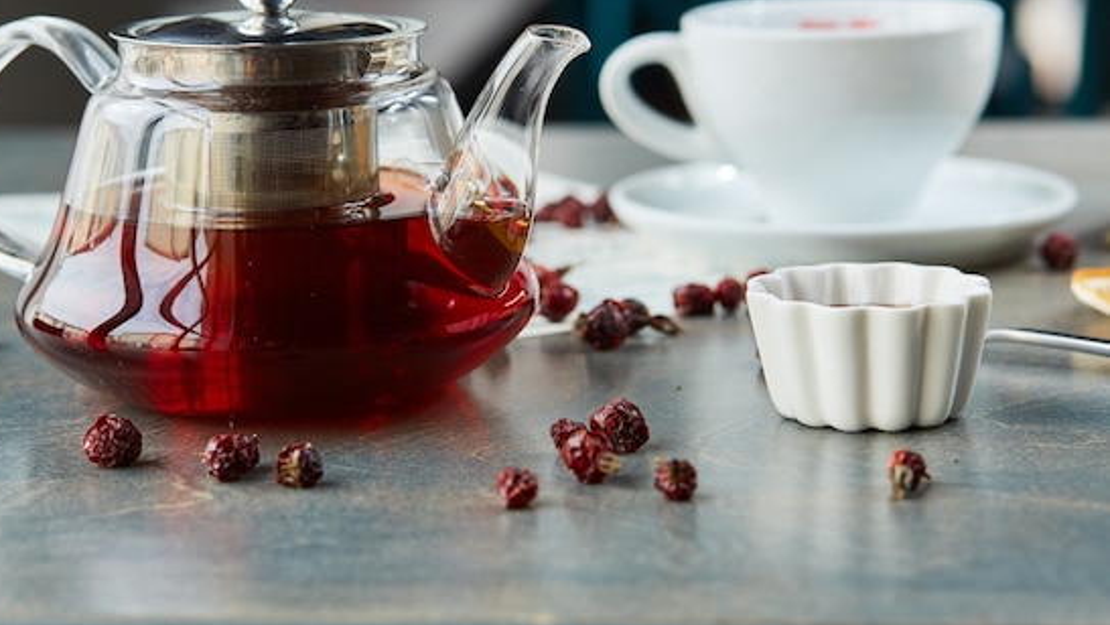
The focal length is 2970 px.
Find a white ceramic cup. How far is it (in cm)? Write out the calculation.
Pixel: (818, 94)
Opposite edges: (603, 102), (993, 86)
Apparent size = sqrt((993 - 603)**2 + (102 - 86)**2) = 390 px
True size ~ 13.6 cm
Depth = focal length * true size / apparent size = 2970 * 13.6 / 390 = 103.6 cm
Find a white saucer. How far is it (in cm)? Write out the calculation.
Pixel: (934, 230)
Opposite edges: (621, 218), (1072, 205)
Apparent size = sqrt((1072 - 621)**2 + (218 - 205)**2) = 451 px
True size ~ 15.8 cm
Depth = focal length * true size / apparent size = 2970 * 15.8 / 451 = 104.0 cm
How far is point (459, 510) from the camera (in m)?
0.760
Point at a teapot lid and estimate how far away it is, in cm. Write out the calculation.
Pixel: (264, 13)
Opposite edges: (114, 33), (419, 21)
Apparent size = sqrt((419 - 114)**2 + (33 - 21)**2) = 305 px
True size ~ 8.5 cm
Depth = focal length * true size / apparent size = 2970 * 8.5 / 305 = 82.8 cm
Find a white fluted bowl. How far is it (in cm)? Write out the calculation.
Pixel: (869, 341)
Opposite edges: (753, 335), (981, 343)
Apparent size = sqrt((981 - 753)**2 + (343 - 335)**2) = 228 px
True size ~ 6.2 cm
Depth = focal length * true size / apparent size = 2970 * 6.2 / 228 = 80.8 cm
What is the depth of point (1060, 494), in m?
0.763
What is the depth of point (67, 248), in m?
0.851
